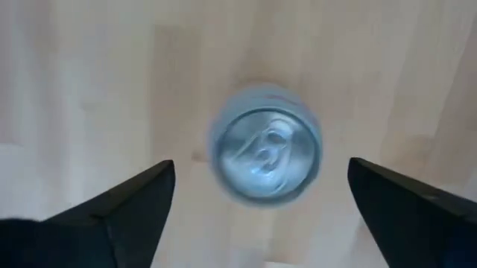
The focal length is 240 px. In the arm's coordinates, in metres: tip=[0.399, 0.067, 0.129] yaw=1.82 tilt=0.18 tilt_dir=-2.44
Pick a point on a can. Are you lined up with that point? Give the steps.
Can: pixel (265, 150)
Where the gripper would land: (261, 163)
Offset right in the picture ≈ 0.002 m
Offset up in the picture ≈ 0.008 m
Picture right, in the arm's axes = (cos(yaw), sin(yaw)) = (cos(1.82), sin(1.82)) = (-0.247, 0.969)
Picture up, in the arm's axes = (-sin(yaw), cos(yaw)) = (-0.969, -0.247)
Move = offset right × picture right + offset up × picture up = 0.002 × (-0.247, 0.969) + 0.008 × (-0.969, -0.247) = (-0.008, 0.000) m
New position = tip + move = (0.399, 0.067) + (-0.008, 0.000) = (0.391, 0.067) m
Length of the move = √((-0.008)² + 0.000²) = 0.008 m
Lined up (within 0.02 m)? 0.008 < 0.02, so yes
